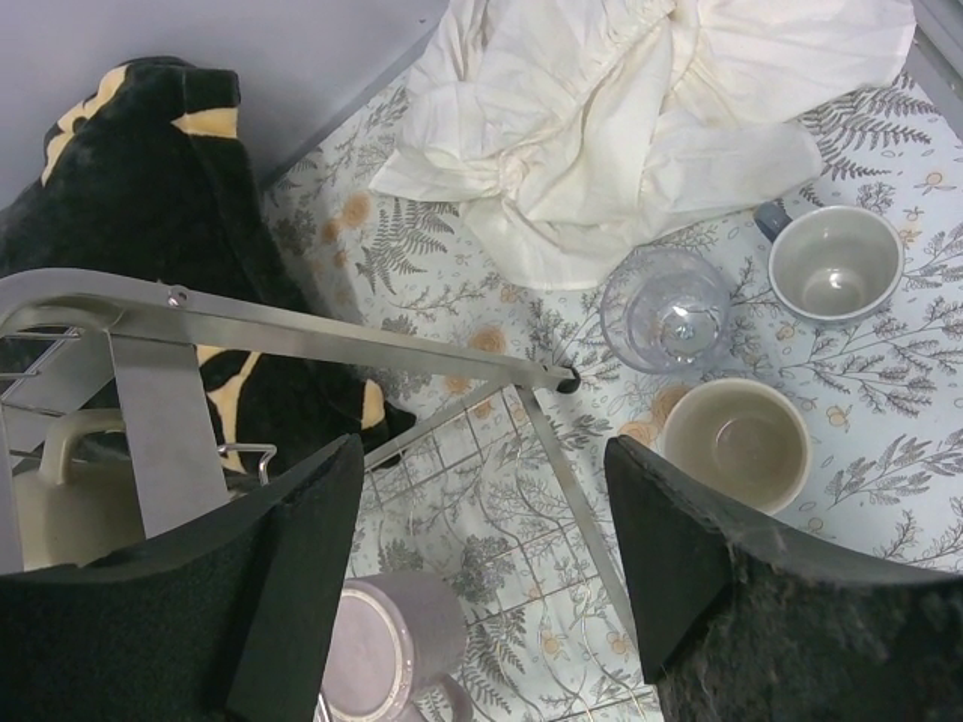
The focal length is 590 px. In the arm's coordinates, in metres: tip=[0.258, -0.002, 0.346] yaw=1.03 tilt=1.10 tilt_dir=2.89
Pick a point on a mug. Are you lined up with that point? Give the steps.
Mug: pixel (733, 432)
Going straight down, the gripper lands at: (710, 451)
Gap right in the picture: about 0.015 m
Gap up in the picture: about 0.014 m
Picture right, in the arm's axes = (cos(yaw), sin(yaw)) = (cos(1.03), sin(1.03)) = (0.515, 0.857)
Picture up, in the arm's axes = (-sin(yaw), cos(yaw)) = (-0.857, 0.515)
Move = gap right * picture right + gap up * picture up = 0.015 * (0.515, 0.857) + 0.014 * (-0.857, 0.515) = (-0.004, 0.020) m
Target = tip + move = (0.258, -0.002) + (-0.004, 0.020) = (0.254, 0.018) m
Length of the move = sqrt((-0.004)^2 + 0.020^2) = 0.02040 m
Lined up (within 0.02 m)? 0.02040 >= 0.02, so no
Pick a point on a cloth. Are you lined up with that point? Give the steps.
Cloth: pixel (587, 128)
Going straight down, the gripper lands at: (710, 451)
Gap right in the picture: about -0.068 m
Gap up in the picture: about 0.247 m
Picture right, in the arm's axes = (cos(yaw), sin(yaw)) = (cos(1.03), sin(1.03)) = (0.515, 0.857)
Picture up, in the arm's axes = (-sin(yaw), cos(yaw)) = (-0.857, 0.515)
Move = gap right * picture right + gap up * picture up = -0.068 * (0.515, 0.857) + 0.247 * (-0.857, 0.515) = (-0.247, 0.069) m
Target = tip + move = (0.258, -0.002) + (-0.247, 0.069) = (0.011, 0.067) m
Length of the move = sqrt((-0.247)^2 + 0.069^2) = 0.256 m
Lined up (within 0.02 m)? 0.256 >= 0.02, so no
